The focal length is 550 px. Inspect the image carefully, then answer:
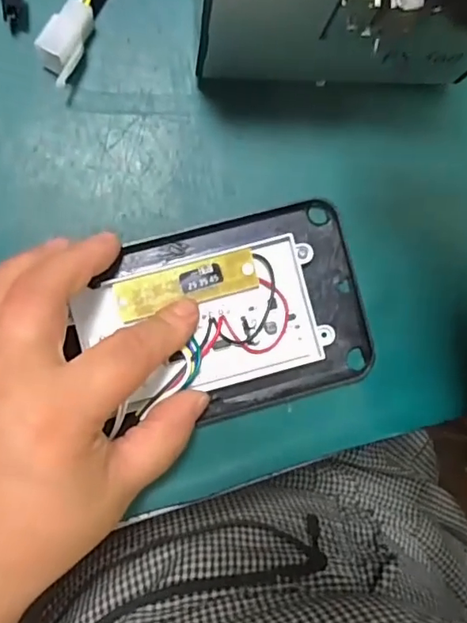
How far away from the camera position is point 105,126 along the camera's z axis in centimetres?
26.0

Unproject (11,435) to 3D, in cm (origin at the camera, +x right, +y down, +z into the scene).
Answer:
(-7.8, 4.4, 19.1)

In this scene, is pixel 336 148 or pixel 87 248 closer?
pixel 87 248

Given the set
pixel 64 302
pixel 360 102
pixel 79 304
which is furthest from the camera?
pixel 360 102

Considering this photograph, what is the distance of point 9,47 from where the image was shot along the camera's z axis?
0.26 metres

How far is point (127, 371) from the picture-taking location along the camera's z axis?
21.2cm

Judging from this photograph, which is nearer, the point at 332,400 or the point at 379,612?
the point at 379,612

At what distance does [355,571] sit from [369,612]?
0.242 ft

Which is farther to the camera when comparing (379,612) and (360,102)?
(360,102)

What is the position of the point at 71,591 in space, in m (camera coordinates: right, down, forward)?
(-0.093, 0.161, 0.311)

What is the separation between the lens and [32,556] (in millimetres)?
198

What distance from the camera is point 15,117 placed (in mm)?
256

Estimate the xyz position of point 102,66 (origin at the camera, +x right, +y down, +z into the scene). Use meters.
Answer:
(-0.061, -0.114, 0.260)

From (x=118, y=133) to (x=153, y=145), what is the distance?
0.02 metres

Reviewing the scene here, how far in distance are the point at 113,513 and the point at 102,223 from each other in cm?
13.0

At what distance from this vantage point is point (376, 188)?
27.0 centimetres

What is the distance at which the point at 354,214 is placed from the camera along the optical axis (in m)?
0.27

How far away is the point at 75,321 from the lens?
24.9 centimetres

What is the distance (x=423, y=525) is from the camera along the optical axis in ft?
1.39

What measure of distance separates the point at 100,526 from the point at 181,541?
0.348ft

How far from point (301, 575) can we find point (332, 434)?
86 millimetres

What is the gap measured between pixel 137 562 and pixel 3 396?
157 mm

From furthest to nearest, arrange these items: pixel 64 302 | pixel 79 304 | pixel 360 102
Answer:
pixel 360 102
pixel 79 304
pixel 64 302
